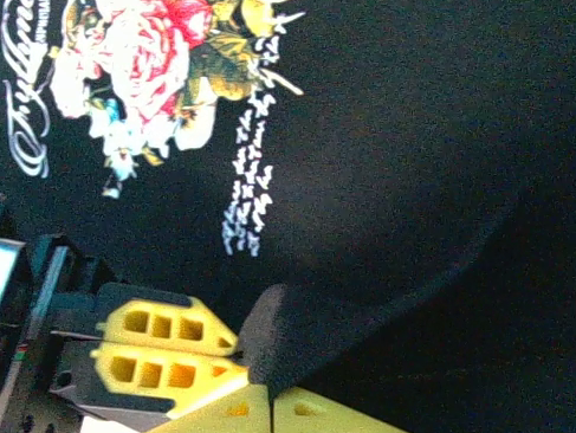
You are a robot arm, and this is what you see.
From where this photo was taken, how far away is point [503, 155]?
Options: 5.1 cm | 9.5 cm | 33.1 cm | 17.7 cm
17.7 cm
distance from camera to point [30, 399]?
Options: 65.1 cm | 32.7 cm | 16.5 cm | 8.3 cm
16.5 cm
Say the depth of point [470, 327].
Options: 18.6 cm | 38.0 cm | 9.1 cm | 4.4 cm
18.6 cm
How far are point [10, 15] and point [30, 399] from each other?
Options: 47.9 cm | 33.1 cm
33.1 cm
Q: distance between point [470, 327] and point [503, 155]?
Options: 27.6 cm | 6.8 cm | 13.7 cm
6.8 cm
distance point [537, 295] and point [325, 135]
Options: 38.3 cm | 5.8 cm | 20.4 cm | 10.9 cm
10.9 cm
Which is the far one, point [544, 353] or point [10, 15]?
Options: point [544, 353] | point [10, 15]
point [10, 15]
